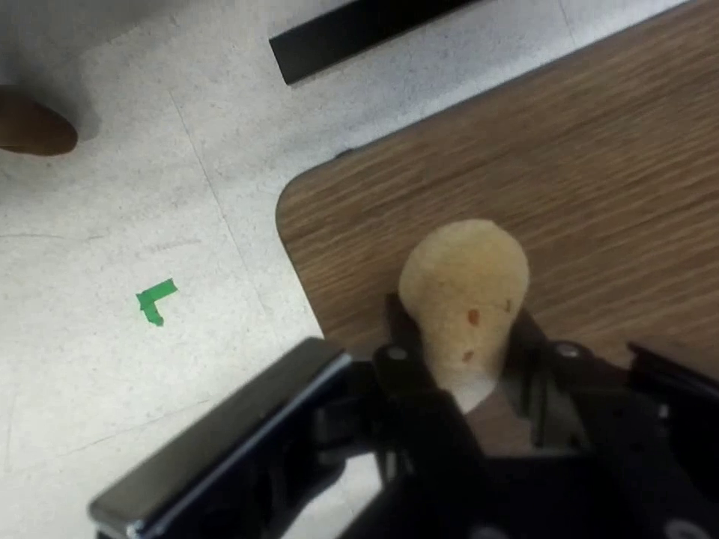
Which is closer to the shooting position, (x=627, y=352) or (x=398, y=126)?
(x=627, y=352)

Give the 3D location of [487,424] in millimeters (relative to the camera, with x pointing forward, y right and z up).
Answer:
(196, 46, -56)

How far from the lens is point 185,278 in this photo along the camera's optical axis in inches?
35.75

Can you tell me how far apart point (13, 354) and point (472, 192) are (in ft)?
3.331

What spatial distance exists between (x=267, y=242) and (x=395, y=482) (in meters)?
0.814

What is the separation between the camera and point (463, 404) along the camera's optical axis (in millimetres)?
151

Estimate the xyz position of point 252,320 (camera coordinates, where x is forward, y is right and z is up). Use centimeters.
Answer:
(90.6, -17.7, -8.3)

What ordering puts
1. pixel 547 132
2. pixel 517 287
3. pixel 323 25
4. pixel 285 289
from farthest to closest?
pixel 285 289, pixel 323 25, pixel 547 132, pixel 517 287

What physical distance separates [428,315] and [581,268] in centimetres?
6.7

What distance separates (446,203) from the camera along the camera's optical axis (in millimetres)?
186

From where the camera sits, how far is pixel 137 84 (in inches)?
34.22

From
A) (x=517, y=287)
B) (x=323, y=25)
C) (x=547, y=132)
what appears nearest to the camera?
(x=517, y=287)

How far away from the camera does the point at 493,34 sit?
807 millimetres

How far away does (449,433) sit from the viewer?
91mm

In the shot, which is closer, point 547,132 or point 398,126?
point 547,132

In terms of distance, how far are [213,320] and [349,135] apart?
375 millimetres

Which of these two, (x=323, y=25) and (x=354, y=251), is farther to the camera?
(x=323, y=25)

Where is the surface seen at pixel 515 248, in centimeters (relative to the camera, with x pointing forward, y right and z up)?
(15.6, 4.5, 0.6)

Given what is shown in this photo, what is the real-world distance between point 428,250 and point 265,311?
767 millimetres

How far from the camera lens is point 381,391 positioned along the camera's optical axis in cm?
11.0

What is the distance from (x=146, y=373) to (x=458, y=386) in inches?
35.13

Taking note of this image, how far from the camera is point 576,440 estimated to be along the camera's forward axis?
0.102 m

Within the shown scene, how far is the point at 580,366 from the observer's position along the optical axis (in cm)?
12.1
